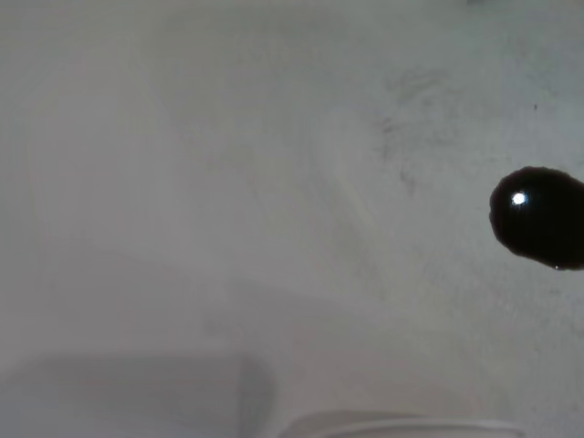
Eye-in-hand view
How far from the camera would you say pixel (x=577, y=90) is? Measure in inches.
11.0
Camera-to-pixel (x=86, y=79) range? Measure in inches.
11.3
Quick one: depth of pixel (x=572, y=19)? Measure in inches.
11.6
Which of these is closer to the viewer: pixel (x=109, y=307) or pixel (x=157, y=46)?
pixel (x=109, y=307)
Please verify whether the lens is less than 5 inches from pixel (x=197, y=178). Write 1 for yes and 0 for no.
0
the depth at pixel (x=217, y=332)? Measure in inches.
9.6
